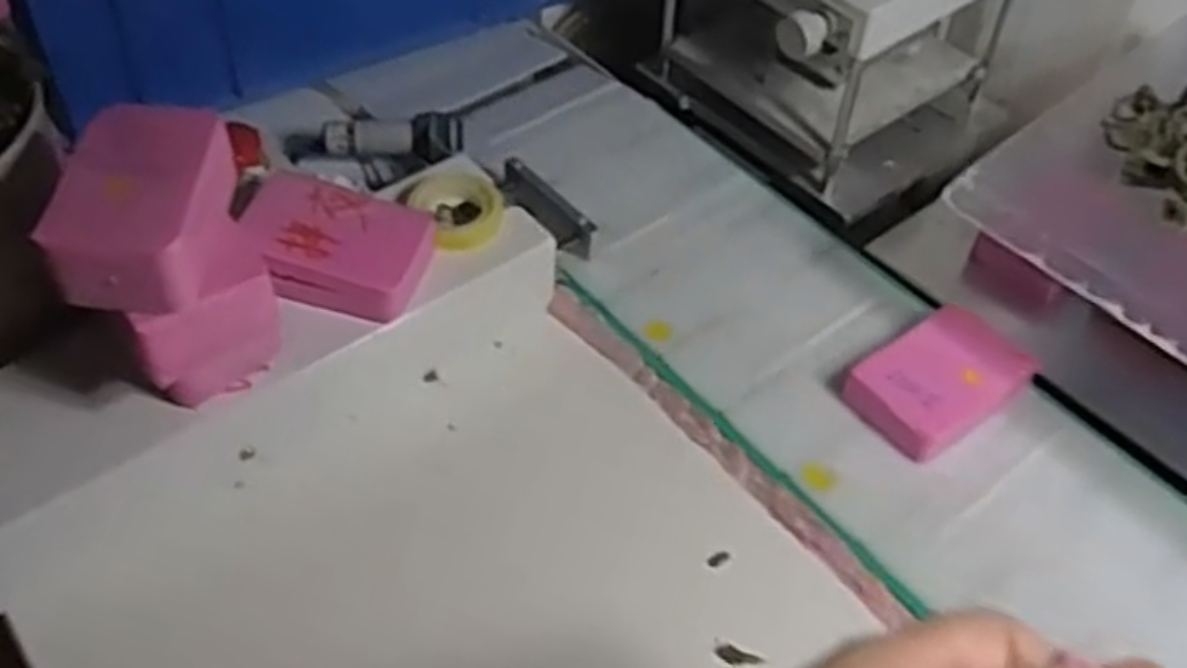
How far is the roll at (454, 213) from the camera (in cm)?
48.6
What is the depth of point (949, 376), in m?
0.450
